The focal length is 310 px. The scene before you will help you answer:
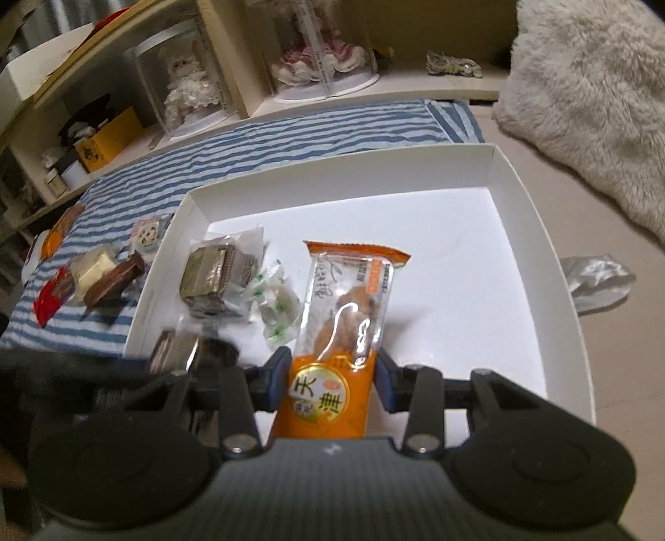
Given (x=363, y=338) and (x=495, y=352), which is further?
(x=495, y=352)

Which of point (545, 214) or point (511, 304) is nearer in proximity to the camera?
point (511, 304)

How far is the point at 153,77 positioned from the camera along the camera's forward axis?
408 mm

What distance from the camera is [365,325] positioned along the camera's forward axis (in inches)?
5.17

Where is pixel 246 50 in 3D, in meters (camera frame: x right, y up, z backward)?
(-0.146, 0.397, -0.404)

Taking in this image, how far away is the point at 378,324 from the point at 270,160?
0.303 meters

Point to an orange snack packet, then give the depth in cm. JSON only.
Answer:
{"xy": [345, 316], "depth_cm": 13.3}

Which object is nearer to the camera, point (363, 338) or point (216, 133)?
point (363, 338)

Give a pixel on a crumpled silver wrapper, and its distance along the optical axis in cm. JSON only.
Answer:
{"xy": [597, 279], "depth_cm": 19.8}

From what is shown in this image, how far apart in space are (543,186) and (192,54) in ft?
1.921

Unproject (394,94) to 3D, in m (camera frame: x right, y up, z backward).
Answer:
(0.096, 0.291, -0.409)

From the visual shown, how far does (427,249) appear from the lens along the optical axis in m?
0.250

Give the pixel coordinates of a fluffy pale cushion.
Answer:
(590, 100)

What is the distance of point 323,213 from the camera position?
29.9cm

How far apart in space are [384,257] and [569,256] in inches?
8.58

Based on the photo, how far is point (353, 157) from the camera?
268 mm

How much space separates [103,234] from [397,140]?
0.439 metres

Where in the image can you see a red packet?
[52, 298]

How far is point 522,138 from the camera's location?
33.2 centimetres

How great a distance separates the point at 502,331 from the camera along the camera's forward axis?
0.198 m

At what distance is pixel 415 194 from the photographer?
287 millimetres
